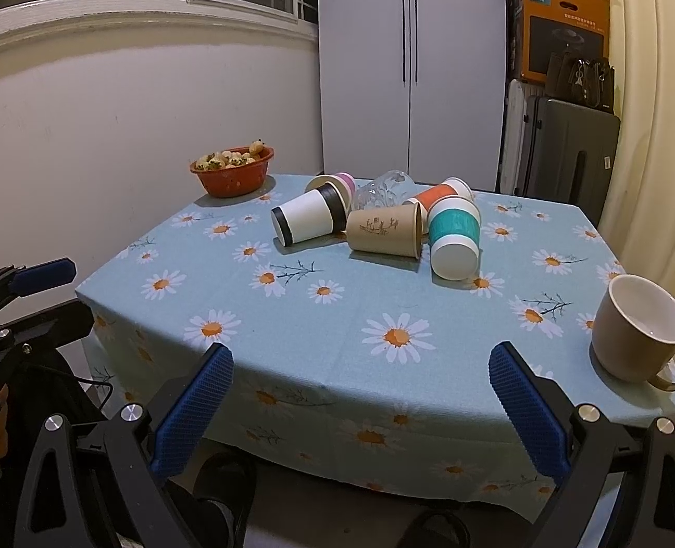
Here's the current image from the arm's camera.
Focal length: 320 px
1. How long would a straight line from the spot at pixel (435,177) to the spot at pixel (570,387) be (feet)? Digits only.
5.4
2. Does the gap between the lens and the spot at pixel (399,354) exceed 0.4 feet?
yep
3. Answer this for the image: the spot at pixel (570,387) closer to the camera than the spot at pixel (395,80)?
yep
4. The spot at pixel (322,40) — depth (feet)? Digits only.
4.7
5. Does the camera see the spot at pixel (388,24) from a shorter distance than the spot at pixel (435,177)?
yep
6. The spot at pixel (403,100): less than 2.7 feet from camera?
nope
